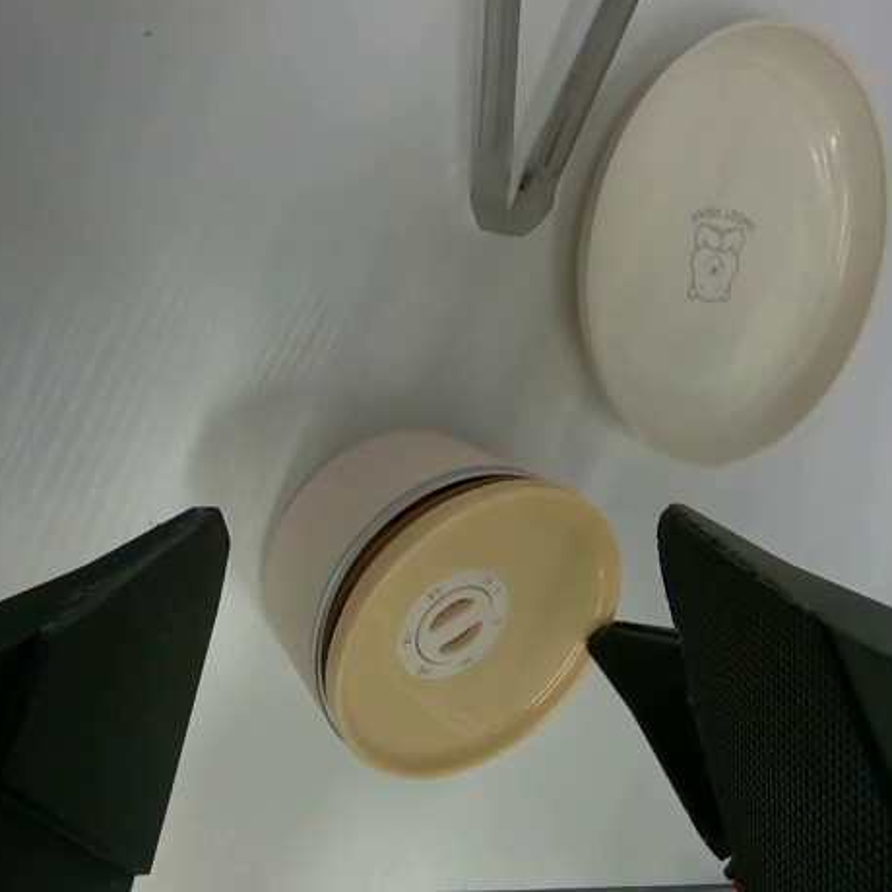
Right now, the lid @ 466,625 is 0.117 m from the gripper tips.
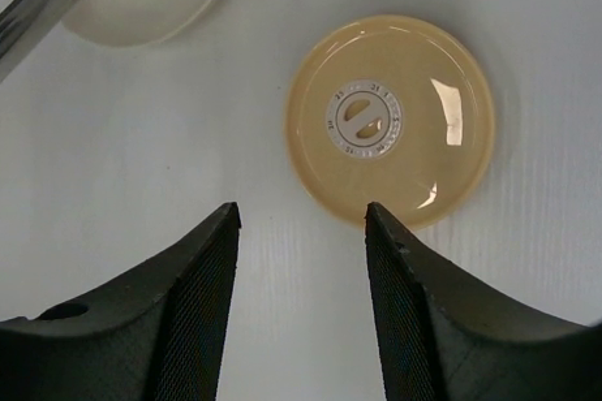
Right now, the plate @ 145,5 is 0.253 m from the gripper tips.
